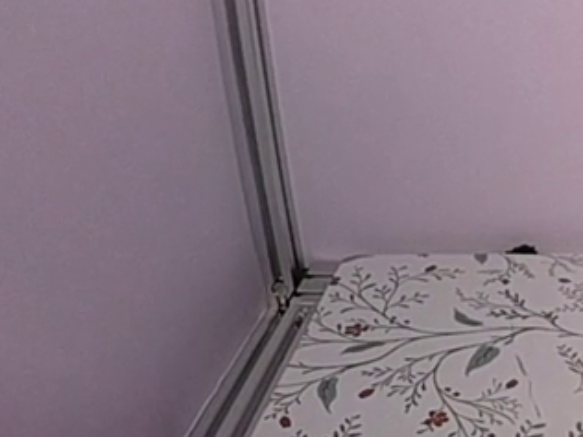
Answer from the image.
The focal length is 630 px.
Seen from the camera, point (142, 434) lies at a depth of 14 in.
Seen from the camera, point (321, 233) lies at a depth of 21 in.
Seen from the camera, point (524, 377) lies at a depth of 13 in.
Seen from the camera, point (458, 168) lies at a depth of 19 in.
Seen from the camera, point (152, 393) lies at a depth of 15 in.
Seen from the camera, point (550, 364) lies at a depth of 13 in.
